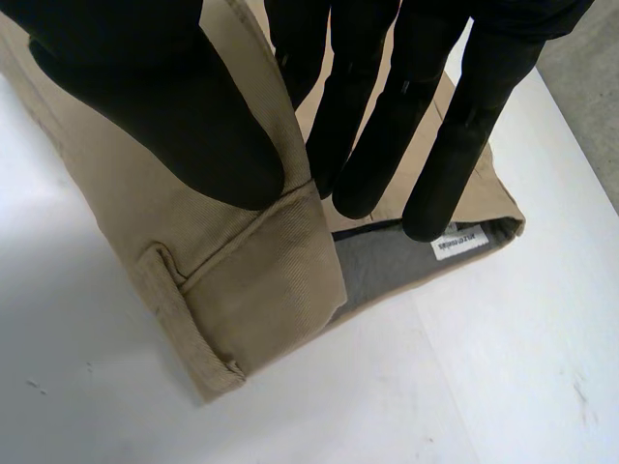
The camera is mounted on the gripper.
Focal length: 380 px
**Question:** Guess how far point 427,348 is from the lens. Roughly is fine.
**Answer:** 9 in.

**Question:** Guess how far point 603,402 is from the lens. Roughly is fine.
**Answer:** 13 in.

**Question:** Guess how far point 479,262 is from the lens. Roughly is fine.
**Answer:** 12 in.

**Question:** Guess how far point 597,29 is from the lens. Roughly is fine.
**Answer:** 23 in.

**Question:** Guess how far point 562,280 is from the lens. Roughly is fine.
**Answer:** 15 in.

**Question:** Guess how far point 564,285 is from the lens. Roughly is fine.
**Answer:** 15 in.

